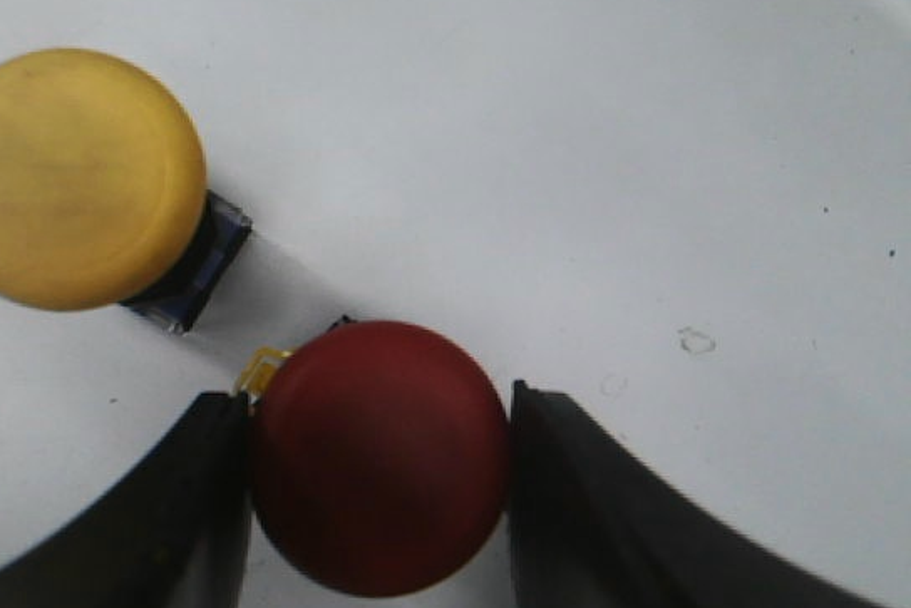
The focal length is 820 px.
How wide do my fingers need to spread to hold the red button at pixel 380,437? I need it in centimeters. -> I'd estimate 3.6 cm.
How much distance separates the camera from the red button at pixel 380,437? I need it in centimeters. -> Looks like 11.4 cm.
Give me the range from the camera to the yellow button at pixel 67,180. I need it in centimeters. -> Close to 11.6 cm.
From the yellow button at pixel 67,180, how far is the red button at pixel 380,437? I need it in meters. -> About 0.057 m apart.
